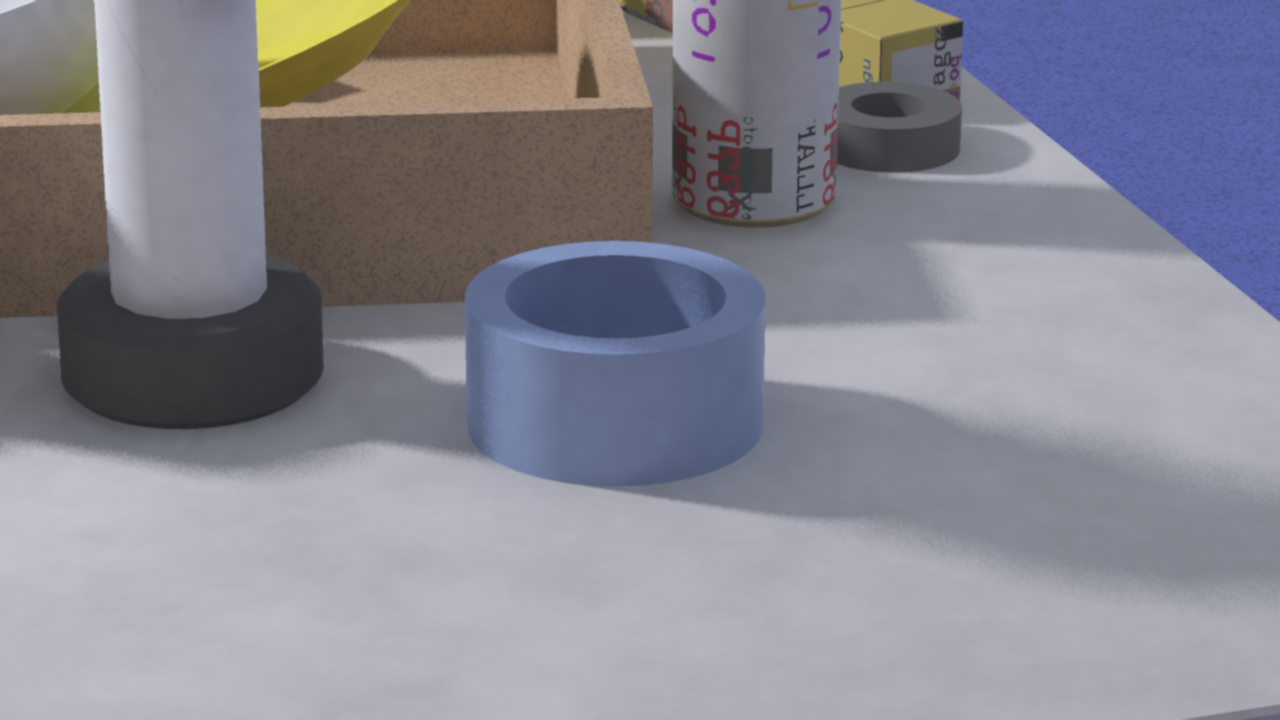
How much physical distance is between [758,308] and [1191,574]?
17.8cm

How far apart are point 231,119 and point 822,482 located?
0.774ft

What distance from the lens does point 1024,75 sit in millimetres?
4196

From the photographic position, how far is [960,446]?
4.144ft

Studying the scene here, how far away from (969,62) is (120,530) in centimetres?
311.4

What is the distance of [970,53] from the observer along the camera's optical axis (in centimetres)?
426.9

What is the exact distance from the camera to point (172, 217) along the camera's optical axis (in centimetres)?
125.9

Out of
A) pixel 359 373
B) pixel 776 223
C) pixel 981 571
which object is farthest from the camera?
pixel 776 223

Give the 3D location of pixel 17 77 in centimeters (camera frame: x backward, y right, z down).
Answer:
(-138.1, -23.3, -10.6)

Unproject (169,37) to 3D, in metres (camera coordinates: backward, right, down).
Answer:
(-1.234, -0.158, -0.108)

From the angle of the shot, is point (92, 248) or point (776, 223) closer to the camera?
point (92, 248)

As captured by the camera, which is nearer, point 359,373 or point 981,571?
point 981,571

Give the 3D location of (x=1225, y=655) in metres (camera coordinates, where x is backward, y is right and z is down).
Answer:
(-1.122, 0.178, 0.090)

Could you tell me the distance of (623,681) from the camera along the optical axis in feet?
3.625

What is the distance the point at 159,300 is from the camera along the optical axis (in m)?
1.272

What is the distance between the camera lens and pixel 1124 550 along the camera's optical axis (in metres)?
1.189

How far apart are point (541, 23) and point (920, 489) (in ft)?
1.563

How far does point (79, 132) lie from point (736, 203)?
0.871ft

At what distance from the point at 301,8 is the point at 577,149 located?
0.219m

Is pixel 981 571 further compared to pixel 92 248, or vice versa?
pixel 92 248

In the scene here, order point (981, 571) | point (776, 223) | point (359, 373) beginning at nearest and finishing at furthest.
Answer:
point (981, 571) → point (359, 373) → point (776, 223)

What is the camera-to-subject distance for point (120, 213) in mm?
1268

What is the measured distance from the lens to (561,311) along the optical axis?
129.8cm
